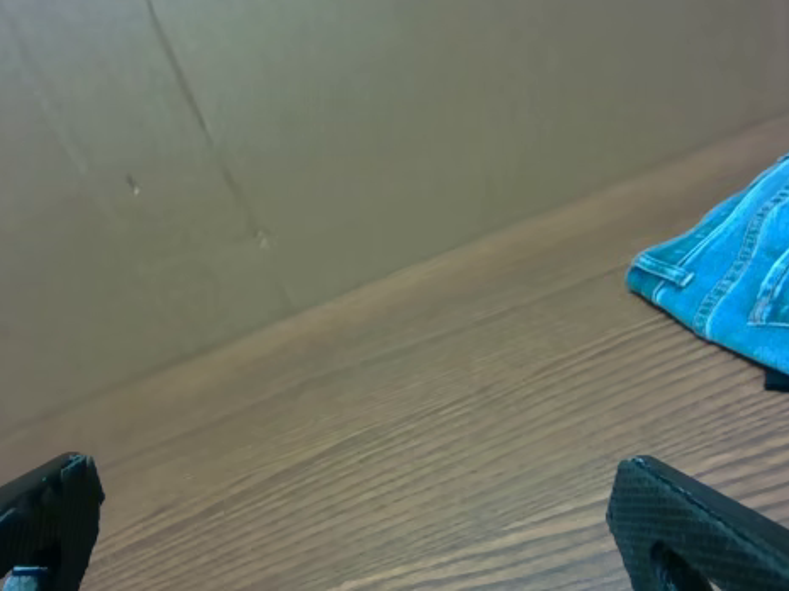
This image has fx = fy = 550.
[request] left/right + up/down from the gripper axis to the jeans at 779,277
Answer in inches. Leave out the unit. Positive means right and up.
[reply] (9.8, -2.3)
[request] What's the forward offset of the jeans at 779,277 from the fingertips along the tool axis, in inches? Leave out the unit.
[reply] 8.8
